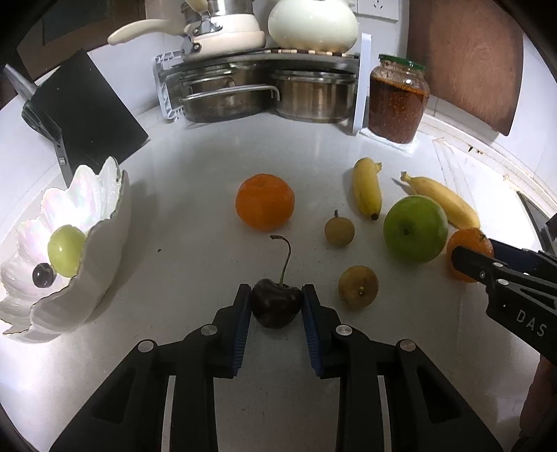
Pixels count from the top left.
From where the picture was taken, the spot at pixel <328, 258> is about 15.5 cm away.
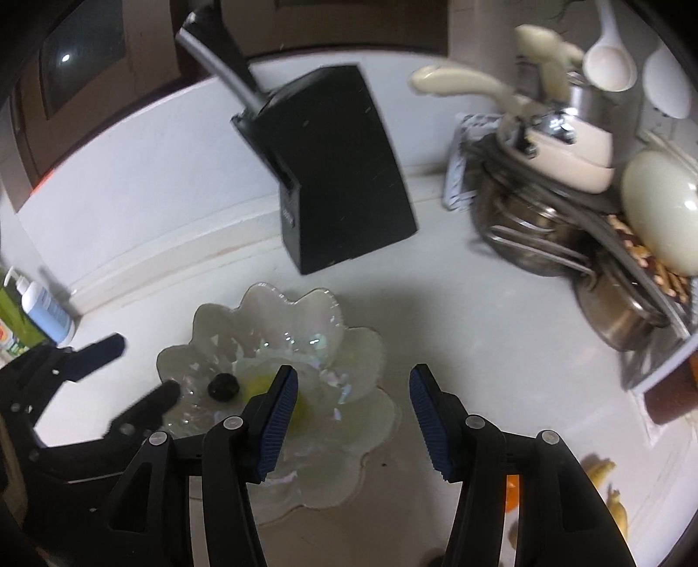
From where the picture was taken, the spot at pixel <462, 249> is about 35.0 cm away.
